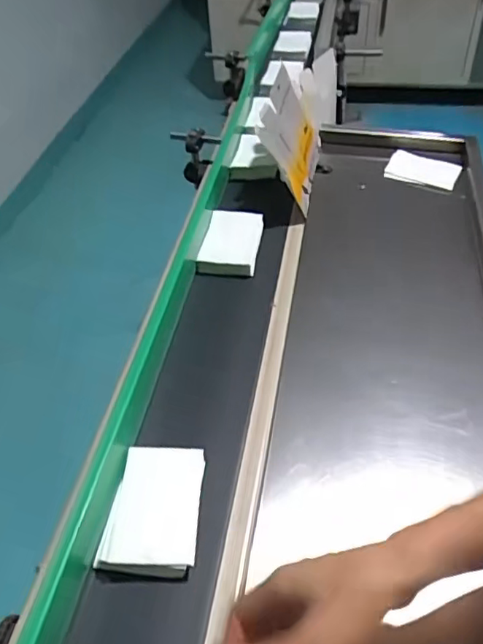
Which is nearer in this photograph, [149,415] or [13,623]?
[13,623]

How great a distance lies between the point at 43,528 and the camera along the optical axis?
3.933 ft

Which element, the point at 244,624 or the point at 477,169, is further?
the point at 477,169

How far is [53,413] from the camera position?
4.109ft

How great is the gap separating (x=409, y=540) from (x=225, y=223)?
0.491 metres

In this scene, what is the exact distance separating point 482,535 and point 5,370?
1.098 meters

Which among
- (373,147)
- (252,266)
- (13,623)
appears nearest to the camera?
(13,623)

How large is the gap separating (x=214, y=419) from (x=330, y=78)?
1.974 ft

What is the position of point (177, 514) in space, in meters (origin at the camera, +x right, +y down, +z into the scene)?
(-0.053, 0.160, 0.469)

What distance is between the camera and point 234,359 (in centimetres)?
74.9

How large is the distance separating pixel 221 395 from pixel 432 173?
1.533 feet

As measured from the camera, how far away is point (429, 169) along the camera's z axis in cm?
85.8

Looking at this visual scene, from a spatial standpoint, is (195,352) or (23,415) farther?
(23,415)

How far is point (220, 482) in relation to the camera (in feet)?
2.450

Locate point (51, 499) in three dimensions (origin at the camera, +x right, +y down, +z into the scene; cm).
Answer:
(-41.4, 38.5, 122.8)

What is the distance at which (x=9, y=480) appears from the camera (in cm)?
120.6

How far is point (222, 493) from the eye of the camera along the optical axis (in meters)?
0.744

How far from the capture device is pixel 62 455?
1254 millimetres

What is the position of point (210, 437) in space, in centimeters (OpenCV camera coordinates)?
(-4.1, 15.2, 74.1)

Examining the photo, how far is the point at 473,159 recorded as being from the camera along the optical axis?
88.6cm

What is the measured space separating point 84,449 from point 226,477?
0.638m

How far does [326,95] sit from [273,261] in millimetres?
394

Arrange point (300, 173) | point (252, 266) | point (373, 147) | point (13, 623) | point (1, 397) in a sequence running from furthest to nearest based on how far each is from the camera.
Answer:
point (1, 397) > point (373, 147) > point (300, 173) > point (252, 266) > point (13, 623)
